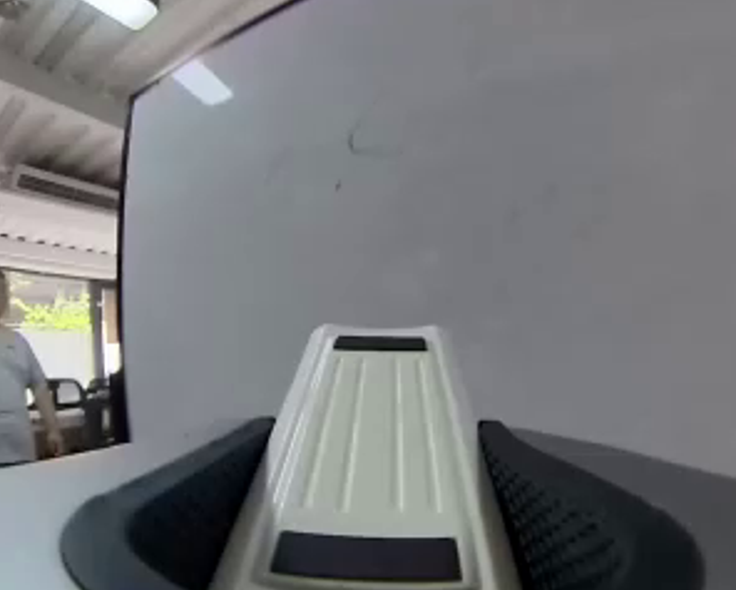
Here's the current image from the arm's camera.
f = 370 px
Q: The surface at x=610, y=359 is how far from the camera, in centimetres? Digits only.
A: 34.5
Q: Determine whether the surface at x=637, y=143 is positioned farther from the camera than the surface at x=78, y=51. True or false?
A: False.
Q: Which of the surface at x=65, y=11 and the surface at x=322, y=63 is at the front, depth-wise?
A: surface at x=322, y=63
Q: Could you estimate how far the surface at x=446, y=237 is from the camera, in centimetres? Digits only.
A: 41.2
Q: Estimate the distance that separates the surface at x=610, y=359 and the surface at x=78, y=51. (Unit: centimetres) Digits only.
A: 259.8
